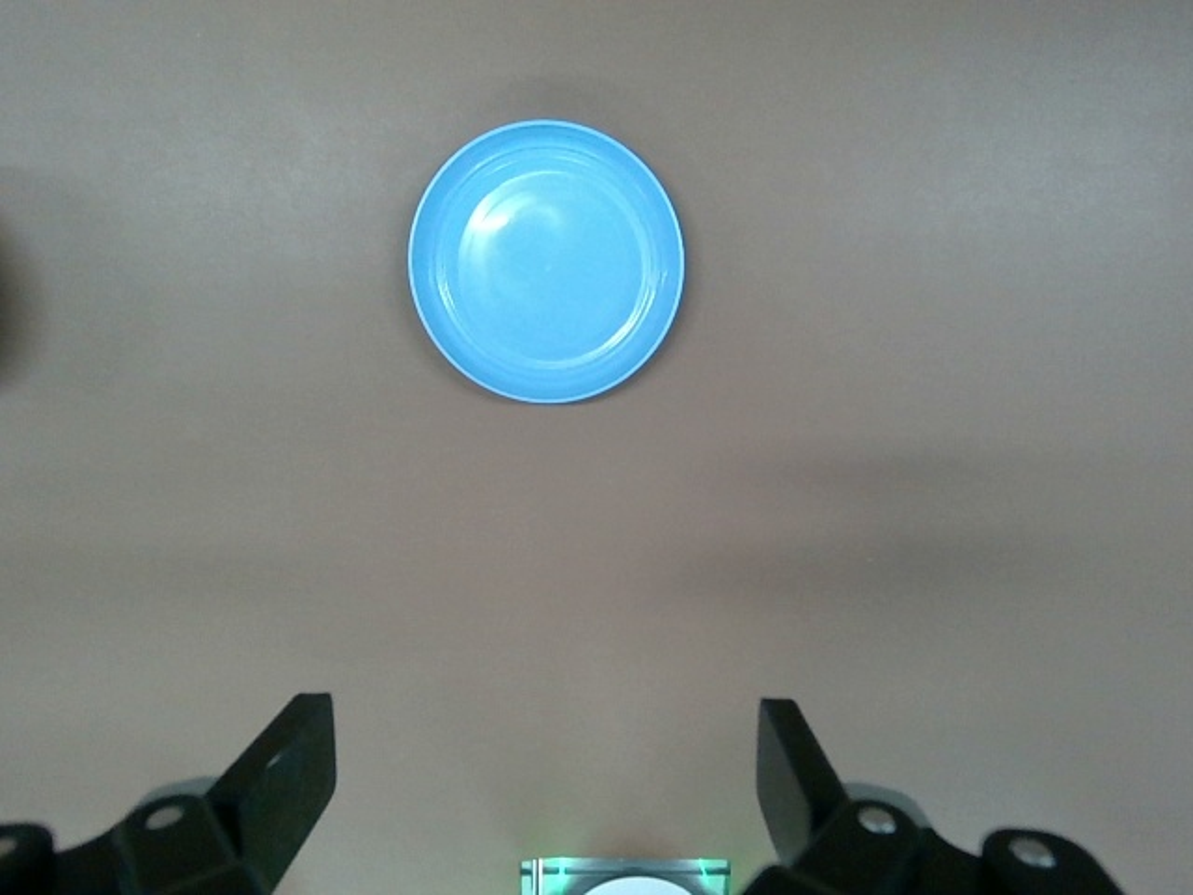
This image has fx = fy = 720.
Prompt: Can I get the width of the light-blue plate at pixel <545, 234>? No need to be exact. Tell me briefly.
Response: 0.20 m or so.

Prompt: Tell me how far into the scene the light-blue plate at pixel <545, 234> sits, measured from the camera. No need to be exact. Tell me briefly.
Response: Looks like 0.53 m.

